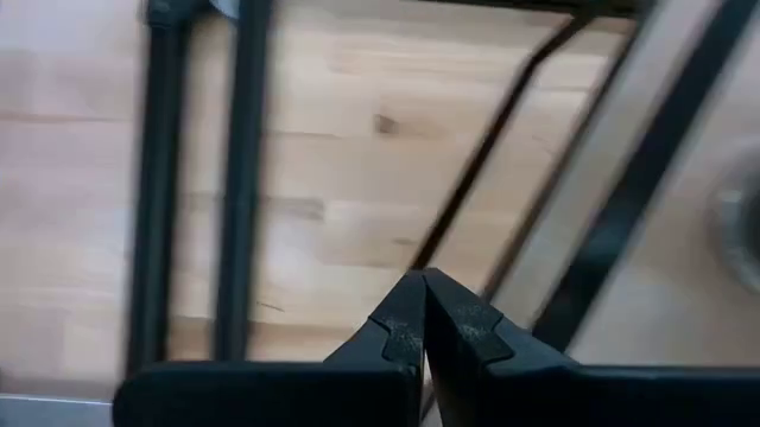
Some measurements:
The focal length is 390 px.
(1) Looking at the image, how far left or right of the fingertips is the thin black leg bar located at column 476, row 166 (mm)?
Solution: It's 55mm right.
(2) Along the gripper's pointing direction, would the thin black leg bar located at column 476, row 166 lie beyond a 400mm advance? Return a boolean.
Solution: false
